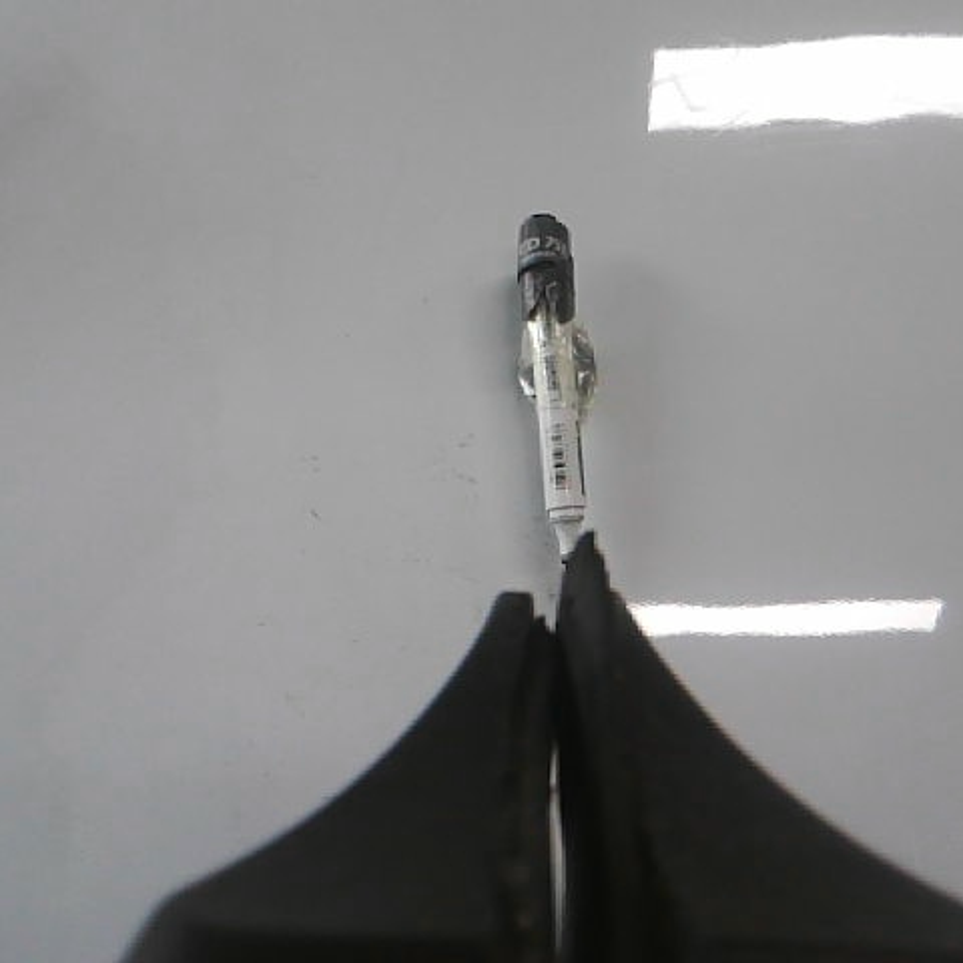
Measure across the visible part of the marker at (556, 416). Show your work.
Real span ≈ 11.9 cm
Edge pixels: (556, 219), (556, 536)
Span in pixels = 536 − 219 = 317 px
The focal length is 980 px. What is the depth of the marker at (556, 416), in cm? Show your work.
Depth = focal length × real span ÷ span in pixels = 980 × 11.9 ÷ 317 = 36.8 cm
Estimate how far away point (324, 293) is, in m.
0.391
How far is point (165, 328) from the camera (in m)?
0.386
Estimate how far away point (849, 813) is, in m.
0.345
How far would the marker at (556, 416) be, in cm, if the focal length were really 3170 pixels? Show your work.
Depth = focal length × real span ÷ span in pixels = 3170 × 11.9 ÷ 317 = 119.0 cm
